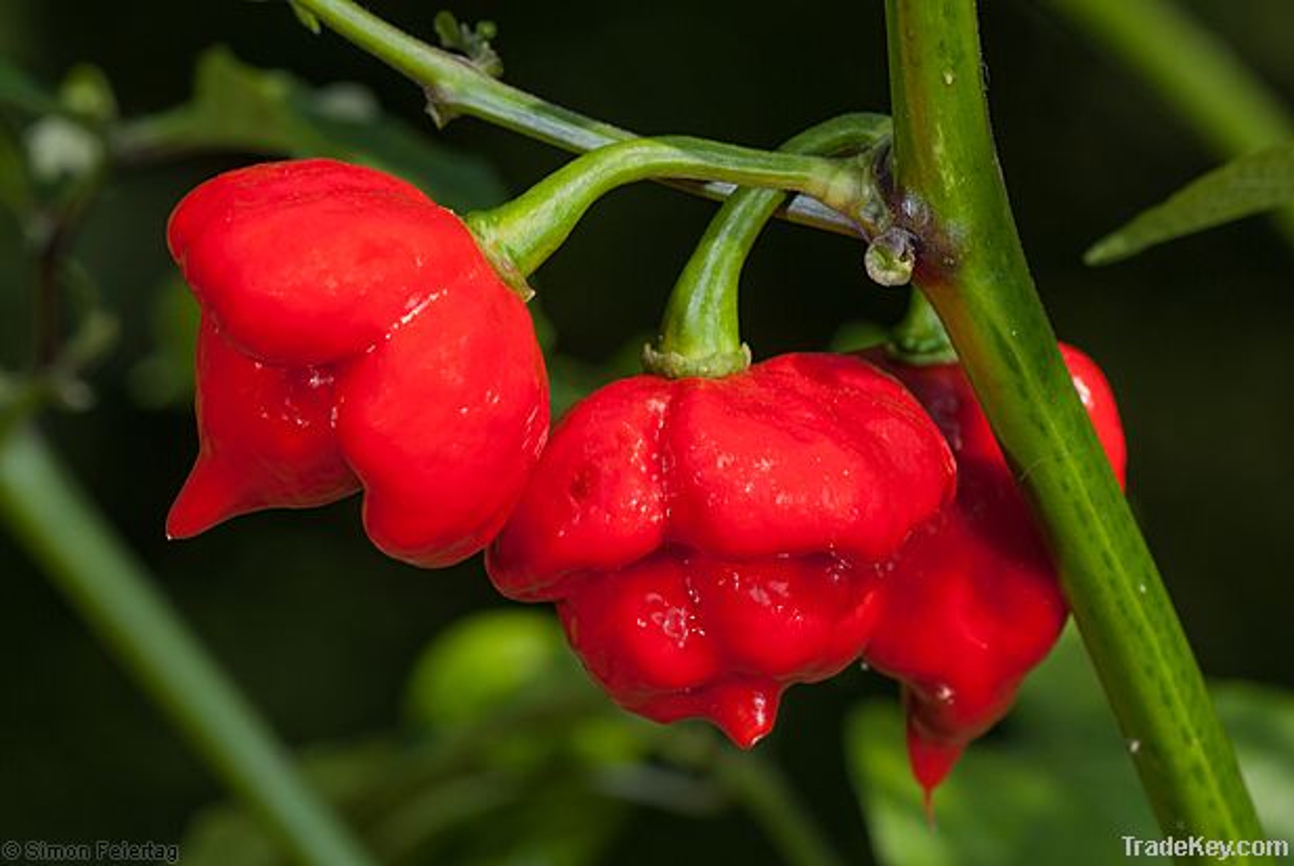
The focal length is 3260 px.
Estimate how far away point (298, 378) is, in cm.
31.4
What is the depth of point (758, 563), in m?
0.33
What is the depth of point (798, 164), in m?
0.31
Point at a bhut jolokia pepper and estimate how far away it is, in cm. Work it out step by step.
Pixel: (726, 506)
Edge pixels: (638, 707), (883, 122)
Span in the image = √((883 - 638)² + (707 - 122)²) = 634 px
Physical span ≈ 6.3 cm
Distance from the camera = focal length × physical span / span in the image = 3260 × 6.3 / 634 = 32.4 cm
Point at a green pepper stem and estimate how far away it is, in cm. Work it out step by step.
Pixel: (644, 162)
Edge pixels: (468, 217), (854, 162)
Span in the image = √((854 - 468)² + (217 - 162)²) = 390 px
Physical span ≈ 3.7 cm
Distance from the camera = focal length × physical span / span in the image = 3260 × 3.7 / 390 = 30.9 cm
